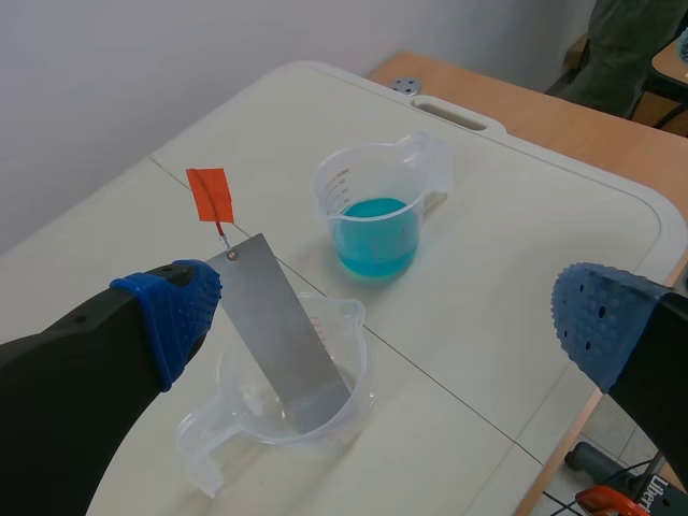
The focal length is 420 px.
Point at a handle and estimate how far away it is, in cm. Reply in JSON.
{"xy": [209, 194], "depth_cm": 23.4}
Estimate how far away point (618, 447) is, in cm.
106.3
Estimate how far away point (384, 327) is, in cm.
35.2
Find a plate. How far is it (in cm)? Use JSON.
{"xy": [281, 334], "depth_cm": 28.3}
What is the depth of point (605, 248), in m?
0.355
